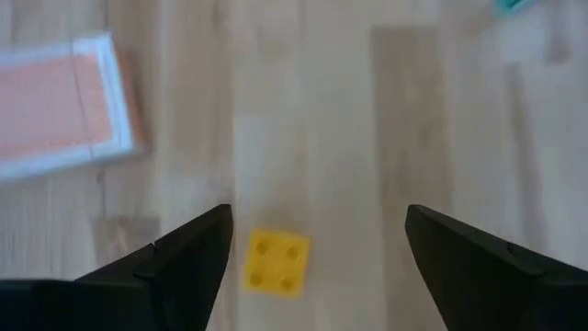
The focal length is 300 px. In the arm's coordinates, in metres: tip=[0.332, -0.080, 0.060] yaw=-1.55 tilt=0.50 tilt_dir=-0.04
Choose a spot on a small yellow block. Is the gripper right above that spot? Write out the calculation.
Small yellow block: pixel (277, 262)
Where the gripper would land: (309, 218)
Error right in the picture ≈ -0.018 m
Error up in the picture ≈ -0.023 m
Picture right, in the arm's axes = (cos(yaw), sin(yaw)) = (cos(-1.55), sin(-1.55)) = (0.021, -1.000)
Picture up, in the arm's axes = (-sin(yaw), cos(yaw)) = (1.000, 0.021)
Move = error right × picture right + error up × picture up = -0.018 × (0.021, -1.000) + (-0.023) × (1.000, 0.021) = (-0.023, 0.018) m
New position = tip + move = (0.332, -0.080) + (-0.023, 0.018) = (0.309, -0.062) m
Distance to move = √((-0.023)² + 0.018²) = 0.029 m
Lined up (within 0.02 m)? 0.029 ≥ 0.02, so no
